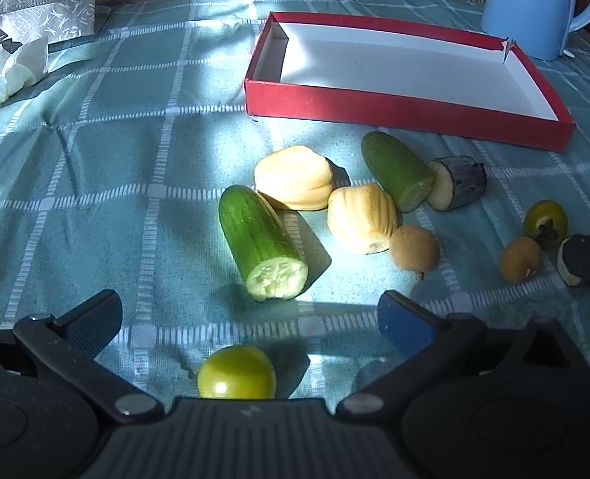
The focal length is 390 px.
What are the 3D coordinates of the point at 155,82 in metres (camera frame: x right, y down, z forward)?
(-0.140, -0.158, 0.351)

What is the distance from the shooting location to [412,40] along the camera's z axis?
41.5cm

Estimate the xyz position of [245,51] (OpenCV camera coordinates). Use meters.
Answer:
(-0.053, -0.212, 0.400)

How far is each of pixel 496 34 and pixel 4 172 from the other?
67.8cm

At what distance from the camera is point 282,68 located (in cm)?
37.5

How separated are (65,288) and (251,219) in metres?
0.122

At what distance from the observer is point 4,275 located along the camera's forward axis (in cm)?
20.4

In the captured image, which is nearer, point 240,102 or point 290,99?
point 290,99

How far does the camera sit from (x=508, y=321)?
0.685ft

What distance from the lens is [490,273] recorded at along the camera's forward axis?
0.229m

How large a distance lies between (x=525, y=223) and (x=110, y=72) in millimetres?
426

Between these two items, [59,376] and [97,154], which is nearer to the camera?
[59,376]

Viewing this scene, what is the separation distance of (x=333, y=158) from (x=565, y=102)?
359 millimetres

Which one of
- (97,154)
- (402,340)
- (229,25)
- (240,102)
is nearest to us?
(402,340)

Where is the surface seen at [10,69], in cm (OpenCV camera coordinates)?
(-30.7, -17.9, 30.7)

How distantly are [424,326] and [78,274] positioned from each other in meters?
0.199

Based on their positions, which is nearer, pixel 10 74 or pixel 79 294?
pixel 79 294

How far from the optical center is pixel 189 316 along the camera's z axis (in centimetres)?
20.2

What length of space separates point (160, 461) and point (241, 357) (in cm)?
11.5

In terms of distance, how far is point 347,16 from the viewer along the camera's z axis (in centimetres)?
40.8

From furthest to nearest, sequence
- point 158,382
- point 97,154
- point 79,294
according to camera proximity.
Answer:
point 97,154, point 79,294, point 158,382

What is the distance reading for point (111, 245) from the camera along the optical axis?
0.224m

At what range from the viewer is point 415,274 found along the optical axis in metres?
0.227
